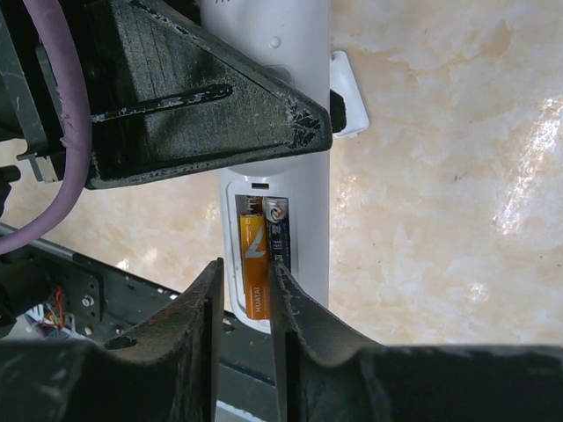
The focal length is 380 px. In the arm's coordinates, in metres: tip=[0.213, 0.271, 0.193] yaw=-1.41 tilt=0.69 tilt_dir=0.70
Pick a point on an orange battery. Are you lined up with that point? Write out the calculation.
Orange battery: at (254, 250)
Spot straight below the gripper: (248, 263)
Offset right in the picture ≈ 0.003 m
Offset up in the picture ≈ 0.006 m
Picture right, in the arm's axes = (cos(yaw), sin(yaw)) = (cos(-1.41), sin(-1.41)) = (0.160, -0.987)
Picture up, in the arm's axes = (-sin(yaw), cos(yaw)) = (0.987, 0.160)
Move = offset right × picture right + offset up × picture up = 0.003 × (0.160, -0.987) + 0.006 × (0.987, 0.160) = (0.006, -0.002) m
New position = tip + move = (0.213, 0.271) + (0.006, -0.002) = (0.219, 0.269) m
Distance to move = √(0.006² + (-0.002)²) = 0.006 m
Lined up (within 0.02 m)? 0.006 < 0.02, so yes
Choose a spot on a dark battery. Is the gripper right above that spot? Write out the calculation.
Dark battery: at (275, 204)
Spot straight below the gripper: (248, 263)
Offset right in the picture ≈ 0.010 m
Offset up in the picture ≈ 0.025 m
Picture right, in the arm's axes = (cos(yaw), sin(yaw)) = (cos(-1.41), sin(-1.41)) = (0.160, -0.987)
Picture up, in the arm's axes = (-sin(yaw), cos(yaw)) = (0.987, 0.160)
Move = offset right × picture right + offset up × picture up = 0.010 × (0.160, -0.987) + 0.025 × (0.987, 0.160) = (0.026, -0.006) m
New position = tip + move = (0.213, 0.271) + (0.026, -0.006) = (0.239, 0.265) m
Distance to move = √(0.026² + (-0.006)²) = 0.027 m
Lined up (within 0.02 m)? 0.027 ≥ 0.02, so no
